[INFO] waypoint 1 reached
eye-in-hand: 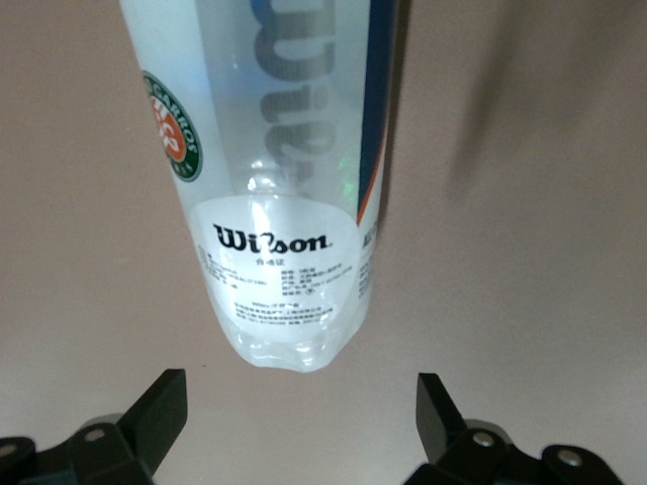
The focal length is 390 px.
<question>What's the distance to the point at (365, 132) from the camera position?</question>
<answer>Around 4.2 in</answer>
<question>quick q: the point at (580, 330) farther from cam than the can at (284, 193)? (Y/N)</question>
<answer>Y</answer>
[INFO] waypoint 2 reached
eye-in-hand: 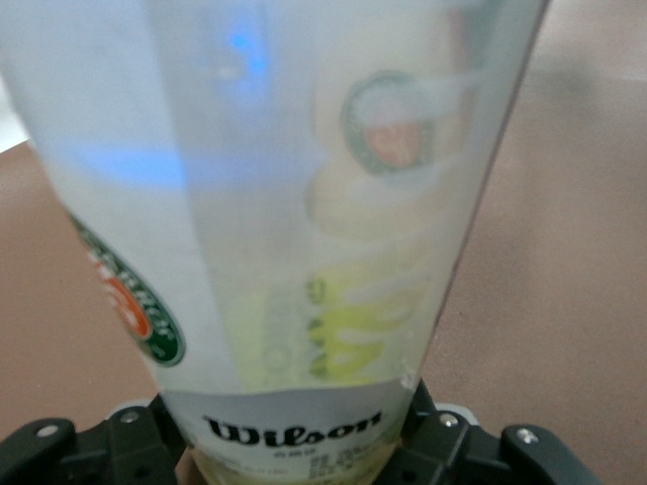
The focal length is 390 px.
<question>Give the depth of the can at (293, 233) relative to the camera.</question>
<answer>Around 2.3 in</answer>
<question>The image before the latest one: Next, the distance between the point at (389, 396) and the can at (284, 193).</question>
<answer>Around 10.2 in</answer>
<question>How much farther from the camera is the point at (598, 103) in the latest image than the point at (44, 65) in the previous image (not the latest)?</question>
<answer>7.6 in</answer>
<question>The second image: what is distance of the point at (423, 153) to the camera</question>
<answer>Around 2.7 in</answer>
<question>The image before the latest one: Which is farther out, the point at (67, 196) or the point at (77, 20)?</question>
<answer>The point at (67, 196)</answer>
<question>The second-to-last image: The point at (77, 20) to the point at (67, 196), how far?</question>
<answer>Around 3.8 in</answer>
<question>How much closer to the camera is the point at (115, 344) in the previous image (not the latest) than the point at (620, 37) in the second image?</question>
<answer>6.5 in</answer>
